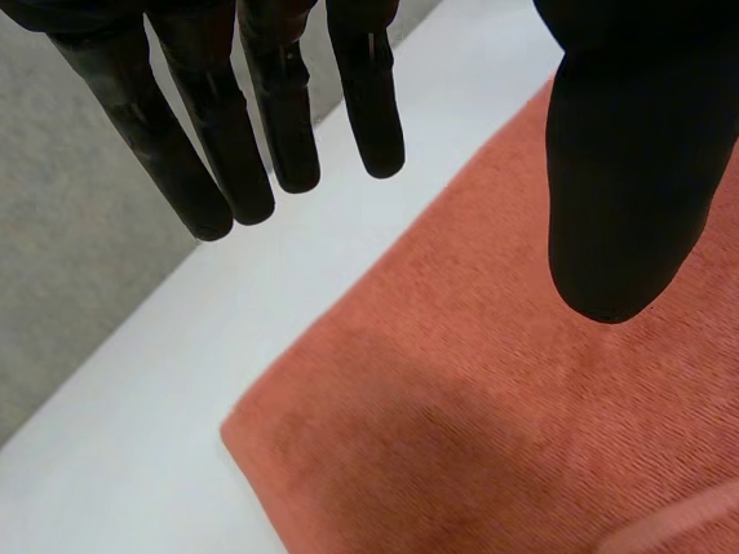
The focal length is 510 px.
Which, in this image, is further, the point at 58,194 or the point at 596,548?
the point at 58,194

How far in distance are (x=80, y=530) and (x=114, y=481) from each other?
0.134 feet

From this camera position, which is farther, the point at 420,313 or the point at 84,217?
the point at 84,217

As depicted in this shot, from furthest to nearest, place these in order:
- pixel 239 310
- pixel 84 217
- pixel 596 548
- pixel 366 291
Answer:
pixel 84 217 → pixel 239 310 → pixel 366 291 → pixel 596 548

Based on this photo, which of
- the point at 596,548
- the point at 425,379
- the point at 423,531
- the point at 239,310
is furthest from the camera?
the point at 239,310

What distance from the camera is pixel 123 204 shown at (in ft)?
2.022

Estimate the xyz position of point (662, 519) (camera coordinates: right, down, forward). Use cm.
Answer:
(10.7, 8.9, 18.3)

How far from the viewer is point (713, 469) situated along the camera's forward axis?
18.6 cm

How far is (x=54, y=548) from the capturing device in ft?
1.272

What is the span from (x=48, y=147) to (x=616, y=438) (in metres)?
0.616

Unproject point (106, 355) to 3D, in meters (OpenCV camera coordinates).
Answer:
(-0.316, 0.095, 0.600)

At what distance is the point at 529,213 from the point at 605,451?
0.576ft

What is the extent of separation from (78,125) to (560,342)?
0.567m

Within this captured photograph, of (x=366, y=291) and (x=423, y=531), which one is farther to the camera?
(x=366, y=291)

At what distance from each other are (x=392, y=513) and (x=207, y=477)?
0.520ft

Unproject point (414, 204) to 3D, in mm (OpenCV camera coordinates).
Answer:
(38, -61, 435)

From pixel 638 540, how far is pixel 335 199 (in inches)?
16.50

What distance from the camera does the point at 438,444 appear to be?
0.854ft

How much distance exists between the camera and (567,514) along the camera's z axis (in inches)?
8.02

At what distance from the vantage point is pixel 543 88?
0.450 meters

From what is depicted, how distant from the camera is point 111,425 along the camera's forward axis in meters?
0.473

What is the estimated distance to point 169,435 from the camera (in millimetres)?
405

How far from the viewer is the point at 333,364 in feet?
1.134
